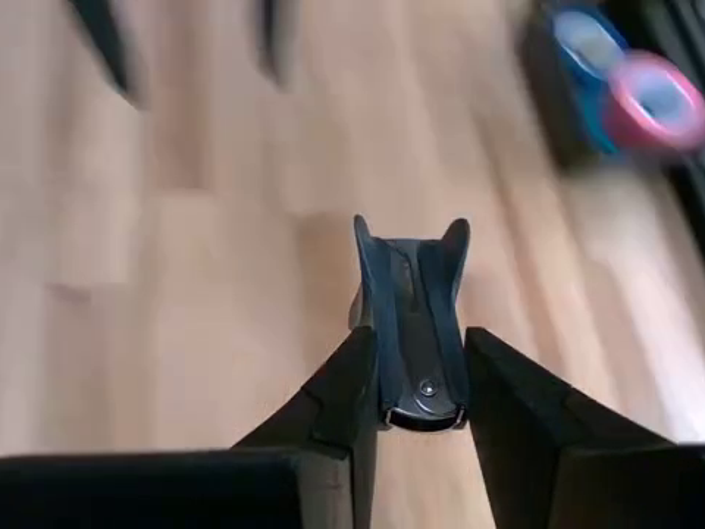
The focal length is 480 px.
depth from camera for the surface at (663,187)
Answer in centimeters. A rough figure will do. -> 33
Under 15 cm from the camera, the surface at (43,219)? Reply YES or NO. -> NO.
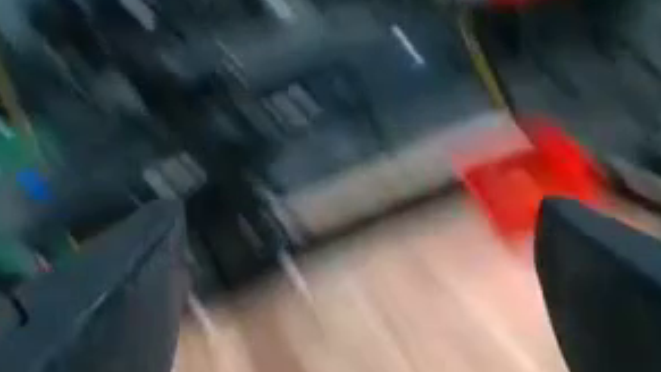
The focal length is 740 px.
depth from camera for the surface at (382,7)
Answer in centimeters. A rough figure will do. -> 337
Under 30 cm from the camera, the surface at (239,354)? Reply YES or NO. -> NO.
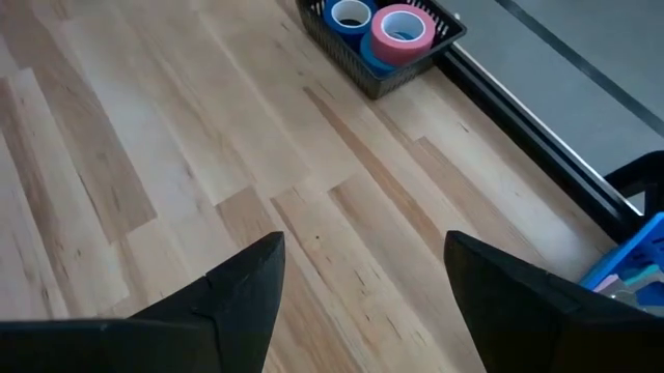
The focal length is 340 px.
depth from camera for the surface at (566,191)
Answer in centimeters. A rough figure will do. -> 31
Under 90 cm from the camera, the surface at (582,70)? Reply YES or NO. -> NO.
